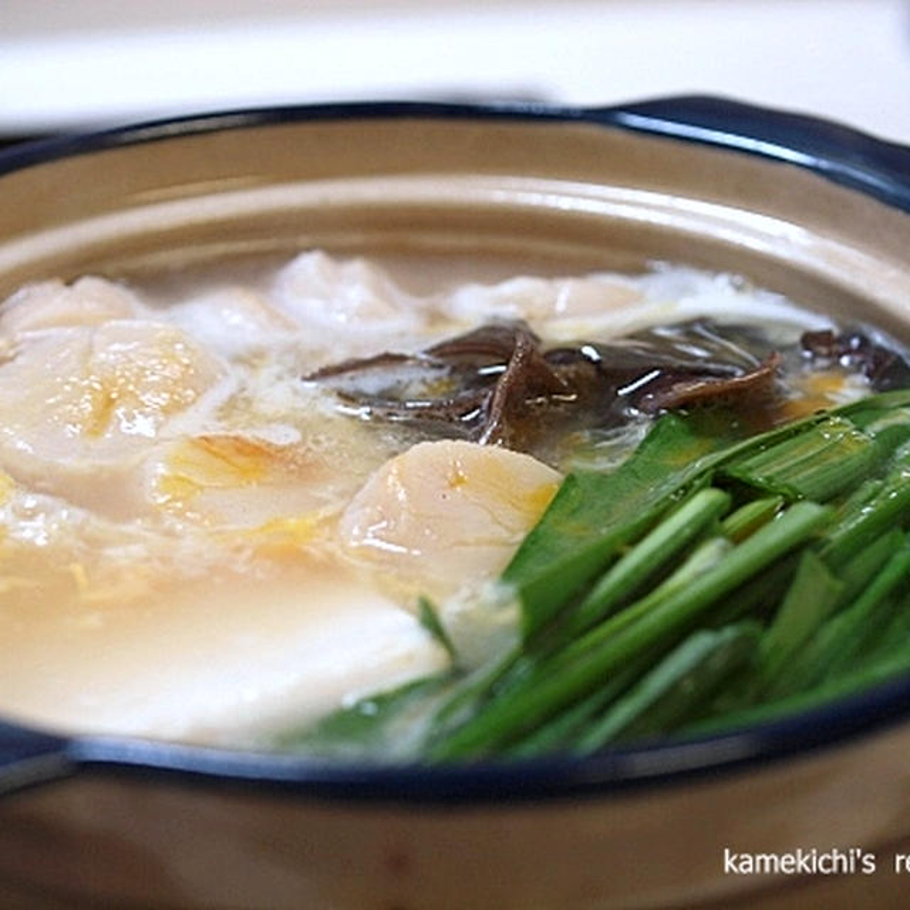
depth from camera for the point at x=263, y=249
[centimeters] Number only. 55.2
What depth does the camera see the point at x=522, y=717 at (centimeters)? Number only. 35.1
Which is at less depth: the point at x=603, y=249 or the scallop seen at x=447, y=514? scallop seen at x=447, y=514
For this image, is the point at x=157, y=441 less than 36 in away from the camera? yes
